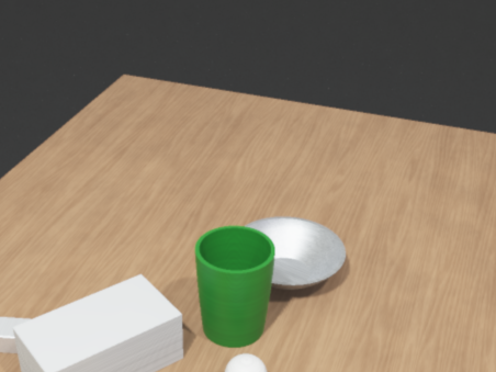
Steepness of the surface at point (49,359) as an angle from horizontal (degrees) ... 0
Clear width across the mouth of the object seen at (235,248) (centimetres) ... 7.5
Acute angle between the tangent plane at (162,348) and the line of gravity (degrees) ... 0
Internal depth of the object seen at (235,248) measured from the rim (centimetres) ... 10.4
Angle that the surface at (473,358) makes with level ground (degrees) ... 0
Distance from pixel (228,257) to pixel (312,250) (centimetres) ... 14.8
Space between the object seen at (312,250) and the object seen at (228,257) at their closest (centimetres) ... 0.9
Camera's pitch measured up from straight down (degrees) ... 59
